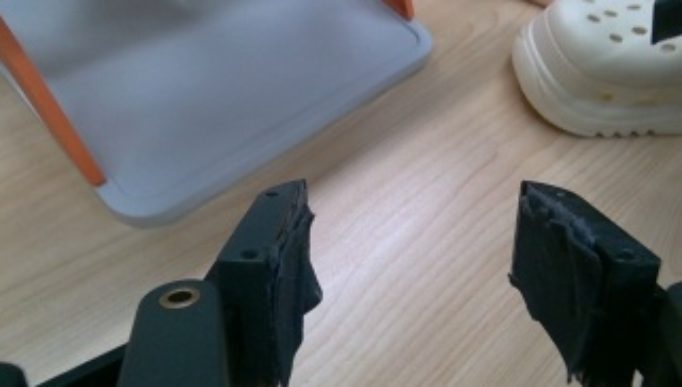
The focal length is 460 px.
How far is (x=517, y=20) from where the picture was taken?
1.268 ft

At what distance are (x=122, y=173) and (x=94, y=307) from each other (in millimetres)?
68

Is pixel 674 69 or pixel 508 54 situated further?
pixel 508 54

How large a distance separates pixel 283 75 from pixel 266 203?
21.5 centimetres

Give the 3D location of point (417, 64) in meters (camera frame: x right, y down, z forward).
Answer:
(0.054, -0.090, 0.325)

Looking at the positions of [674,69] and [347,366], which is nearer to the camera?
[347,366]

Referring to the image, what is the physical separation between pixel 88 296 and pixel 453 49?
29.0 centimetres

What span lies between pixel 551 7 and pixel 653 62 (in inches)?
2.91

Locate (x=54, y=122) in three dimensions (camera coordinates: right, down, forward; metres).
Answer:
(-0.129, -0.032, 0.216)

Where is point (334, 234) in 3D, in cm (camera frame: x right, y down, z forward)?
(-0.3, 2.3, 25.3)

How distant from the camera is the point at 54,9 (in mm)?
298

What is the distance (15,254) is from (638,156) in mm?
386

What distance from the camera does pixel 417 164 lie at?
0.943 feet

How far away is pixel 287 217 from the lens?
0.092 m

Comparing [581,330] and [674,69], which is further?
[674,69]

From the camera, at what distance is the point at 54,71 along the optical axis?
0.894 feet

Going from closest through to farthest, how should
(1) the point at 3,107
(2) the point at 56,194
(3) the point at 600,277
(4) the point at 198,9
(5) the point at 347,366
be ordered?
(3) the point at 600,277, (5) the point at 347,366, (2) the point at 56,194, (1) the point at 3,107, (4) the point at 198,9

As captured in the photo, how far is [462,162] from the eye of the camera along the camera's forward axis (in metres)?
0.294

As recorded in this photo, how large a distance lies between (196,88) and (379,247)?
14.4 centimetres

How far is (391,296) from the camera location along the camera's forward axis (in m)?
0.239

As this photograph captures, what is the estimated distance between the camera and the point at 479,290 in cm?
24.7

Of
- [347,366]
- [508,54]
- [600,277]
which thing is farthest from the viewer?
[508,54]

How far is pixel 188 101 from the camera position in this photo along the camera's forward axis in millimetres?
276
